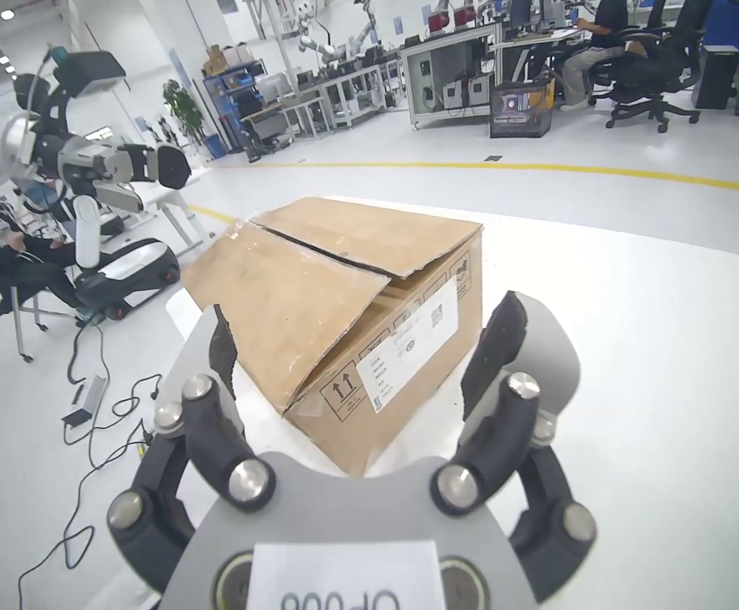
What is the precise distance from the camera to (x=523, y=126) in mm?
2354

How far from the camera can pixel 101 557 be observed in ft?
2.826

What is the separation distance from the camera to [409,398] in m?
0.291

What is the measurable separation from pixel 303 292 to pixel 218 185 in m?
4.762

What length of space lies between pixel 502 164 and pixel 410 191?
2.491ft

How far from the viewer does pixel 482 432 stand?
70 millimetres

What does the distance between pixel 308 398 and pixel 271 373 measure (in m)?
0.034

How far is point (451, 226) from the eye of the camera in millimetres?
270

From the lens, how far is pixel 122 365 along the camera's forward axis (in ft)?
5.239

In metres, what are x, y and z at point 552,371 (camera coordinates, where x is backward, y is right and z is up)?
(-0.078, 0.058, -0.021)

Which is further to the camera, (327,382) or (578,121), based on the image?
(578,121)

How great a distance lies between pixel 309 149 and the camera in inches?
165.39

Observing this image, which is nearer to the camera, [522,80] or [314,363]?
[314,363]

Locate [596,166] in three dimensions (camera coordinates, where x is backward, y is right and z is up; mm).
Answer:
(-1720, 1626, 892)

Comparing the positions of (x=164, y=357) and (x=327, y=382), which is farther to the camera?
(x=164, y=357)

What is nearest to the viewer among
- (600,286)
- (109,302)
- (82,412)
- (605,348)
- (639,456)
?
(639,456)

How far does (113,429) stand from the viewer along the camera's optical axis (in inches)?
49.57

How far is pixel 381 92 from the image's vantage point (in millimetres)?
4657

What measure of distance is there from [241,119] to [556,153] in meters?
4.926

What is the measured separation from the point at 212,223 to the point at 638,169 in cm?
360.5

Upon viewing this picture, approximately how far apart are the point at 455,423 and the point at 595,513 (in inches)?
5.32

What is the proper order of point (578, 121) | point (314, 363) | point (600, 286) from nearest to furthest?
1. point (314, 363)
2. point (600, 286)
3. point (578, 121)

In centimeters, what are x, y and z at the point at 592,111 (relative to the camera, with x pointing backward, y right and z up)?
(-246.4, 233.3, 184.8)
